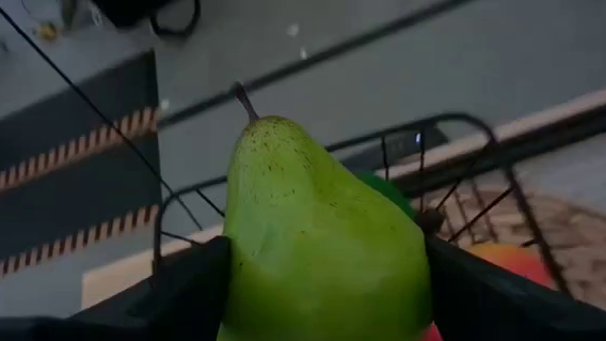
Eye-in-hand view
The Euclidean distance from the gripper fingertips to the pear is 2.5 cm.
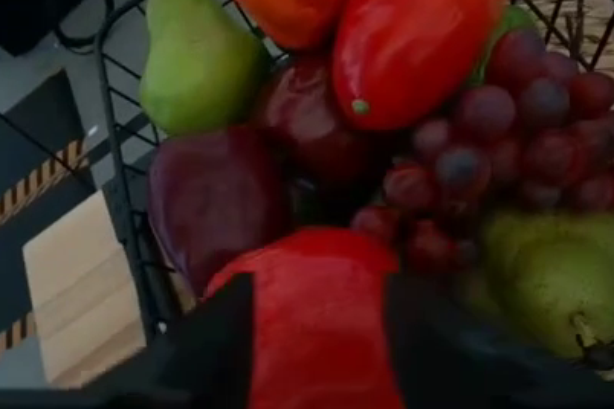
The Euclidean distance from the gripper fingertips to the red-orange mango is 11.6 cm.
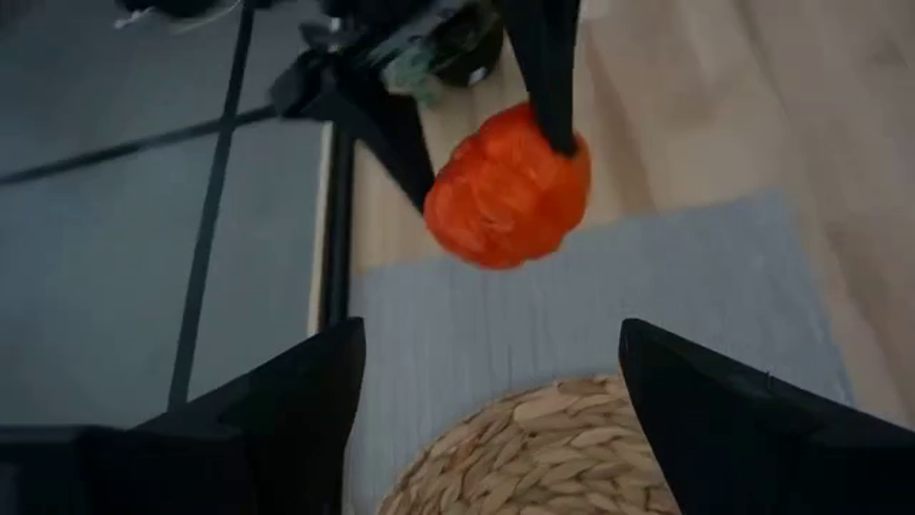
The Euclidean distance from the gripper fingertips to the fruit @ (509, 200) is 8.2 cm.
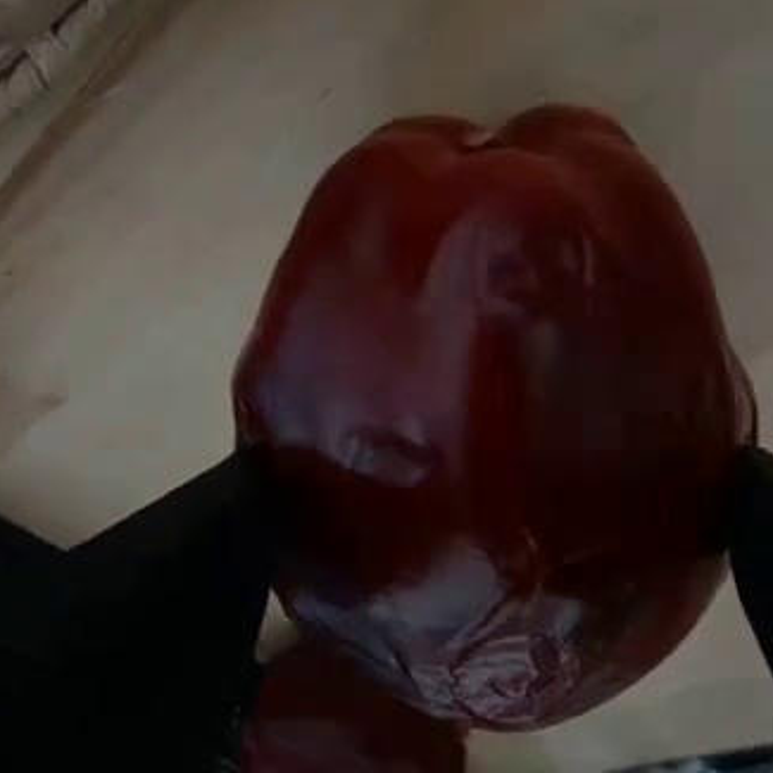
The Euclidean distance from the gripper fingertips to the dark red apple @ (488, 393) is 2.8 cm.
